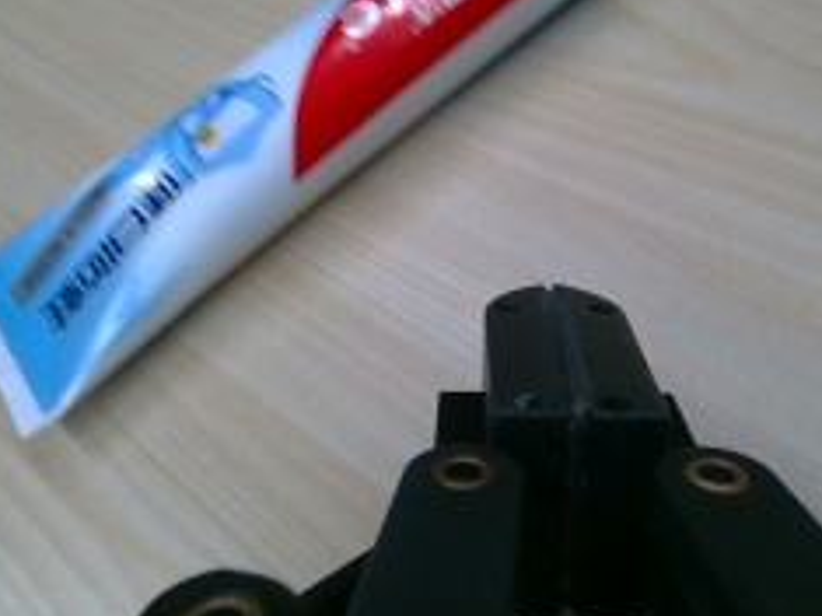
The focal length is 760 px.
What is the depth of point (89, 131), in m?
0.22
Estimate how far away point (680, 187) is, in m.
0.17
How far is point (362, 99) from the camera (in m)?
0.17
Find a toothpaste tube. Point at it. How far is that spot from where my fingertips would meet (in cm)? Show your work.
Where the fingertips would meet: at (531, 334), depth ~ 11.2 cm
Toothpaste tube: at (61, 302), depth ~ 16.7 cm
Ahead = object depth - fingertip depth = 16.7 - 11.2 = 5.5 cm
Right of the fingertips ~ -9.9 cm
Down from the fingertips ~ -0.4 cm
Straight-line distance = sqrt(ahead**2 + right**2 + down**2) = sqrt(5.5**2 + (-9.9)**2 + (-0.4)**2) = 11.3 cm
